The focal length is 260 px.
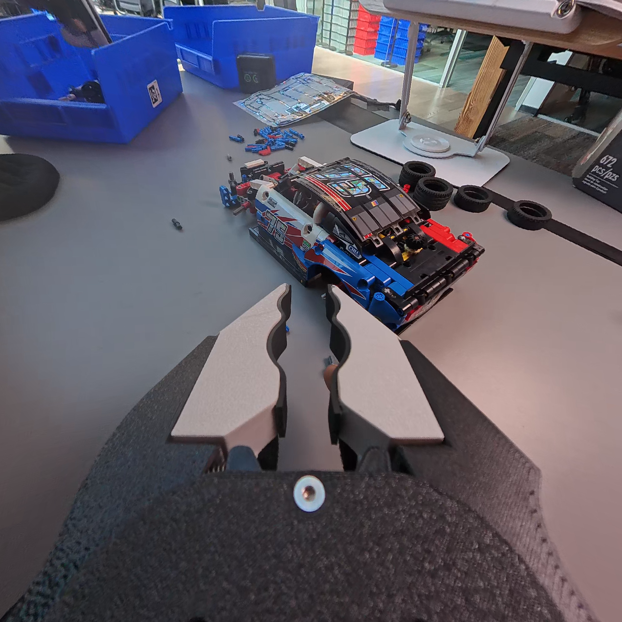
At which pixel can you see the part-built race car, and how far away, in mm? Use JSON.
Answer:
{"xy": [353, 235], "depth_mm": 192}

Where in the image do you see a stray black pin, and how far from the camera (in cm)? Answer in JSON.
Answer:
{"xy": [176, 224], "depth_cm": 27.9}

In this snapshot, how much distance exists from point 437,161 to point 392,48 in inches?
192.82

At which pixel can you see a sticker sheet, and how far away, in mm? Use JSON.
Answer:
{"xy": [296, 96], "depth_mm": 511}

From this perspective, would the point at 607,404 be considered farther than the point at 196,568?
Yes

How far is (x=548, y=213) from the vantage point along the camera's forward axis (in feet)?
1.00

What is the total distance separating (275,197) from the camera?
0.24 metres

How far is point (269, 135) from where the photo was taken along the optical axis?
43.1 cm

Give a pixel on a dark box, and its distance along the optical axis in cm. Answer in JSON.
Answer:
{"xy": [602, 175], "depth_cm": 34.9}

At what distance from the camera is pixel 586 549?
5.38 inches

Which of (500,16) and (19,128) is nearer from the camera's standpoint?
(500,16)

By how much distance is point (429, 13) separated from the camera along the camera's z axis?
304 millimetres

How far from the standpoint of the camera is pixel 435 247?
0.680 ft

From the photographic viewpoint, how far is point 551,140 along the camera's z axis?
235.1cm

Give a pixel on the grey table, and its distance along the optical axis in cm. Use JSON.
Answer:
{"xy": [118, 286], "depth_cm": 22.9}

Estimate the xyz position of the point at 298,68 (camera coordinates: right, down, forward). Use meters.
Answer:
(-0.030, -0.605, 0.651)

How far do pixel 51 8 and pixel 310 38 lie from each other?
0.49 meters

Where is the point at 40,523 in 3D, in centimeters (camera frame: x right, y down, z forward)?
(-13.8, 10.8, 13.3)

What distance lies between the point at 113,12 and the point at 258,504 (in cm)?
574.5

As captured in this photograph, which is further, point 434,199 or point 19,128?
point 19,128

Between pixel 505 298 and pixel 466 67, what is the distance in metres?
5.21

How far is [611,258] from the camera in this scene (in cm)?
28.4
